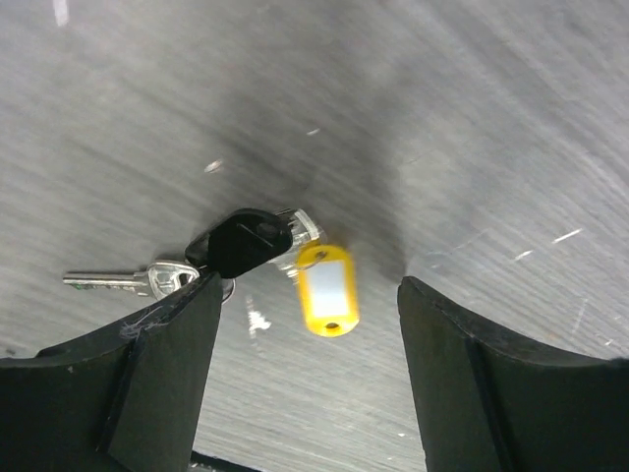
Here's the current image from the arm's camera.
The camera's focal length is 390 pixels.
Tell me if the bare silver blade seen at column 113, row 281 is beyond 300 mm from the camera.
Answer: No.
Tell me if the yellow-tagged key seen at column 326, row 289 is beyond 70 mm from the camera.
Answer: Yes.
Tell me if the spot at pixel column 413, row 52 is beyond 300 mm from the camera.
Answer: No.
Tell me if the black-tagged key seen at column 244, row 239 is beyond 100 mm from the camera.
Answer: Yes.
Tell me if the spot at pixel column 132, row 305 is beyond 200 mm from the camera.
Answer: No.
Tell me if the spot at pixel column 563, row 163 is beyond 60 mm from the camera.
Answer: Yes.
